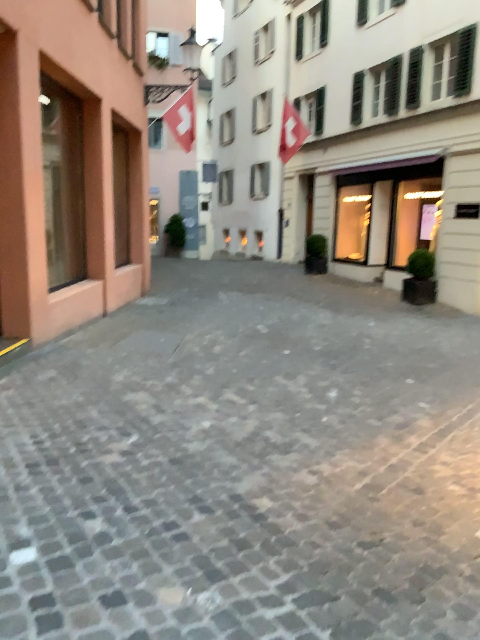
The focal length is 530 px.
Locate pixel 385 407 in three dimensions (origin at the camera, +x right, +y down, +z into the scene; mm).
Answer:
(1330, 861, 4859)

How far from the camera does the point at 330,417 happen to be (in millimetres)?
4406

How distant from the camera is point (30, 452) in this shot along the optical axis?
302 centimetres

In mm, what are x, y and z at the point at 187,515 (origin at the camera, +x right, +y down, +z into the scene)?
(-240, 942, 2486)

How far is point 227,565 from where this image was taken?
2125 millimetres

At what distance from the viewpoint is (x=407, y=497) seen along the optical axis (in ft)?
9.88

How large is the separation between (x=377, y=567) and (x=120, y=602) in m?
1.07

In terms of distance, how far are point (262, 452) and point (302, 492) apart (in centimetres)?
56

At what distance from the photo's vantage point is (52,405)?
3.87 m

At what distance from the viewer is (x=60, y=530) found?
2.25 m

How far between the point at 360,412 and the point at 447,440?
2.55 feet

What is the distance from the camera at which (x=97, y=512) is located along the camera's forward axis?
242cm

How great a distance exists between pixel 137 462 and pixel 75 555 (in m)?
0.94

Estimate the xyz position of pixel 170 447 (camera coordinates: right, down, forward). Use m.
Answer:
(-0.43, 0.83, 3.30)

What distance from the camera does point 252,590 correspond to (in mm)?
1979

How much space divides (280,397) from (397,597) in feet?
9.28

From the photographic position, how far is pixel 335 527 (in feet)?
8.40
